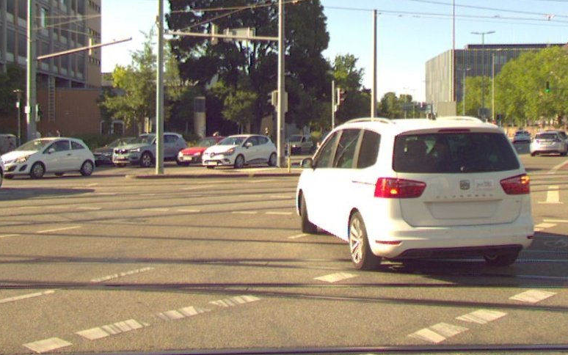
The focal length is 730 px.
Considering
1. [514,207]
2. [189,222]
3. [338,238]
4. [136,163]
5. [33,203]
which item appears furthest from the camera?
[136,163]

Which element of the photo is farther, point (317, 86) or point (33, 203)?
point (317, 86)

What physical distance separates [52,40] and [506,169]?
3007 inches

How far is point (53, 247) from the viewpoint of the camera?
9932 mm

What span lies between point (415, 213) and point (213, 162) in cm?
2436

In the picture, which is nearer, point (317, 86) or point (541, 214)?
point (541, 214)

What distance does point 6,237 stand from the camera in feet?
36.0

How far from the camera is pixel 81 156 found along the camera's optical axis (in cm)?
2721

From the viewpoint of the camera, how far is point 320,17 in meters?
72.6

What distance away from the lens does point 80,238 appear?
10.9 m

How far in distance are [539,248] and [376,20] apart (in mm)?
28909

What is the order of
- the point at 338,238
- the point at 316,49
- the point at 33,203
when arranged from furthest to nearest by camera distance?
the point at 316,49 > the point at 33,203 > the point at 338,238

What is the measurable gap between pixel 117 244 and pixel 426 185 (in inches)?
188

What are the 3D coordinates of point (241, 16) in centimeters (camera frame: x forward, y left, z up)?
(7103, 430, 1538)

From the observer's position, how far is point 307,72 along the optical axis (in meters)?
73.9

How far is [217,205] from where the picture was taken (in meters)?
15.9

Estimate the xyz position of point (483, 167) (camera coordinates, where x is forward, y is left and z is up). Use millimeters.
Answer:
(7350, -1940, 100)

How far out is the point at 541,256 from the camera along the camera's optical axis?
749 centimetres

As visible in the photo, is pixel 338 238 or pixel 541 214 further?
pixel 338 238

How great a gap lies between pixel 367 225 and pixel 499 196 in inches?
60.2

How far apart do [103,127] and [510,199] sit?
5150 centimetres

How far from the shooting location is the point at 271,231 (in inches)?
463

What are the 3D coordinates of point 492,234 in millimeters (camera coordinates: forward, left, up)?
(7329, -2016, -527)
